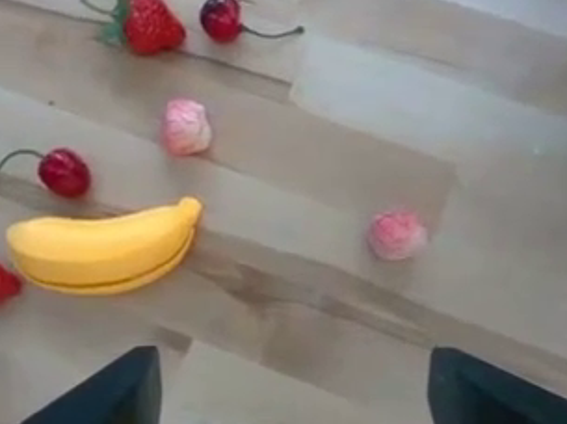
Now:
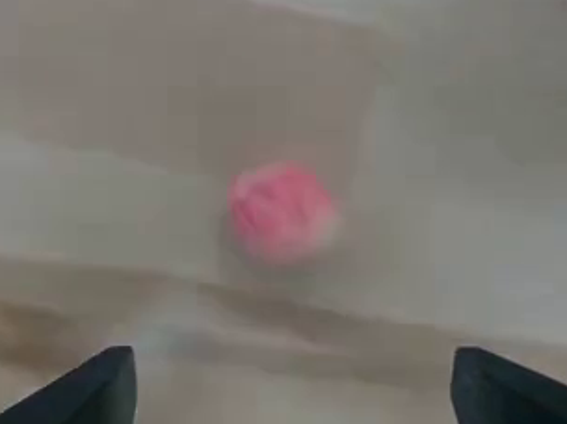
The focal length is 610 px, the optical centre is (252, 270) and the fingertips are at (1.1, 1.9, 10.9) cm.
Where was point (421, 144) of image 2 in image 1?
[471, 220]
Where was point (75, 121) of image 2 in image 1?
[299, 181]
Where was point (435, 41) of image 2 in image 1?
[485, 174]
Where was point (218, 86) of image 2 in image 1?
[371, 176]
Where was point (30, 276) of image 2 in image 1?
[259, 251]
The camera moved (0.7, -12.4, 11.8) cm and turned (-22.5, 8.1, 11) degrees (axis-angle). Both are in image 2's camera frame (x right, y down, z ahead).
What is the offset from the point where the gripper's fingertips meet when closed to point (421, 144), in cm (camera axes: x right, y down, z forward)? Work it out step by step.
Same point in image 1: (471, 220)
Lens distortion: small
Corrected for the turn = (471, 220) rotated by (22.5, -8.1, -11) degrees = (360, -73)
Shift in y = -73 - 144 = -217 px
Pixels from centre = -73 - 270 = -343 px
Depth = (focal length × move down - pixels from centre × move ahead) / shift = (610 × (-12.4) - (-343) × 11.8) / (-217) = (-7564 - (-4047.4)) / (-217) = -3516.6 / (-217) = 16.2 cm
Right of the camera = (x - centre x) × depth / focal length = (421 - 252) × 16.2 / 610 = 4.5 cm
Down from the camera = (y - centre y) × depth / focal length = (144 - 270) × 16.2 / 610 = -3.3 cm
Offset = (right, down, depth) - fingertips = (4.5, -3.3, 16.2) - (1.1, 1.9, 10.9) = (3.4, -5.2, 5.3) cm
Between the fingers? no
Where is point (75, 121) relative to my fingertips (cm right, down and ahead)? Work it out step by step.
Same point in image 1: (299, 181)
Lens distortion: small
Corrected for the turn = (299, 181) rotated by (22.5, -8.1, -11) degrees = (166, -93)
Shift in y = -93 - 121 = -214 px
Pixels from centre = -93 - 270 = -363 px
Depth = (focal length × move down - pixels from centre × move ahead) / shift = (610 × (-12.4) - (-363) × 11.8) / (-214) = (-7564 - (-4283.4)) / (-214) = -3280.6 / (-214) = 15.3 cm
Right of the camera = (x - centre x) × depth / focal length = (75 - 252) × 15.3 / 610 = -4.4 cm
Down from the camera = (y - centre y) × depth / focal length = (121 - 270) × 15.3 / 610 = -3.7 cm
Offset = (right, down, depth) - fingertips = (-4.4, -3.7, 15.3) - (1.1, 1.9, 10.9) = (-5.5, -5.6, 4.4) cm
Between the fingers? no
